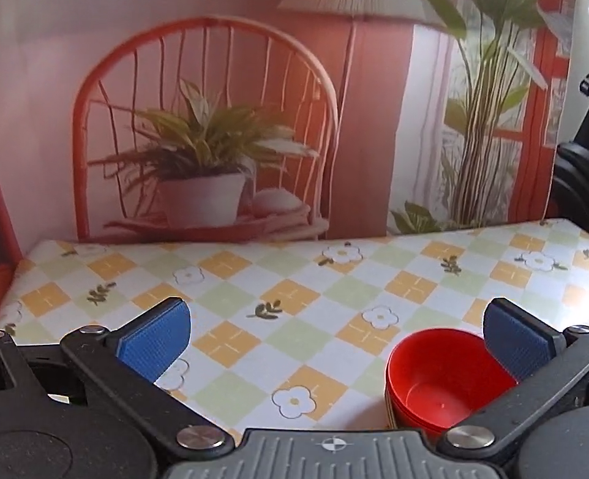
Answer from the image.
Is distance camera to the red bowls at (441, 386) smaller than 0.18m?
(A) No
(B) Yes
(A) No
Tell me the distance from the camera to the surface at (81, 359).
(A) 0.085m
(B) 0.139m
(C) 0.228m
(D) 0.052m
(A) 0.085m
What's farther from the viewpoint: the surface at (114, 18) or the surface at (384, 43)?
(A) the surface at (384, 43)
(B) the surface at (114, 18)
(A) the surface at (384, 43)
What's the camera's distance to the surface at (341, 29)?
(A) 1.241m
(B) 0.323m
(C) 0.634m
(C) 0.634m
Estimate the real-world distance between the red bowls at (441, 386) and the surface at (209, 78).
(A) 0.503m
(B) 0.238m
(A) 0.503m
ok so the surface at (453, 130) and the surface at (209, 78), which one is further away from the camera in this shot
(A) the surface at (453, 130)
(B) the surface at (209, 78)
(A) the surface at (453, 130)
